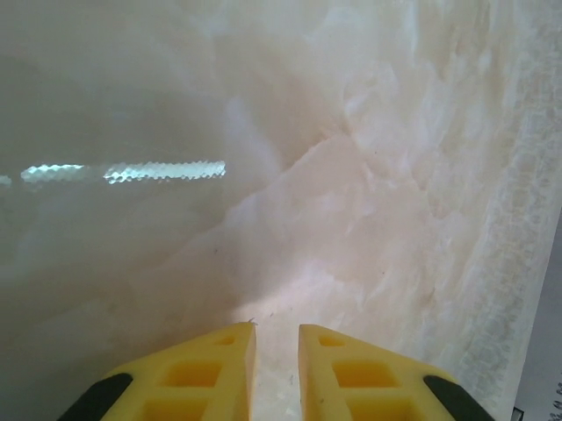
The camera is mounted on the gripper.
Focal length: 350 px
Input: Okay, the spot at <464, 110> versus the glossy table at <369, 210>: which one's closer to the camera? Use a full sentence.
Output: Between the spot at <464, 110> and the glossy table at <369, 210>, the lens is nearest to the glossy table at <369, 210>.
Input: So how far away from us is the spot at <160, 84> in this picture? Use a full sentence.
Output: The spot at <160, 84> lies at roughly 70 millimetres from the camera.
Input: Please report the distance between the lens and the spot at <516, 267>. Use a full sentence.
Output: The distance from the camera to the spot at <516, 267> comes out to 335 millimetres.
Input: In this picture, how far from the camera is the spot at <517, 37>? Use a full sentence.
Output: The estimated depth of the spot at <517, 37> from the camera is 203 millimetres.
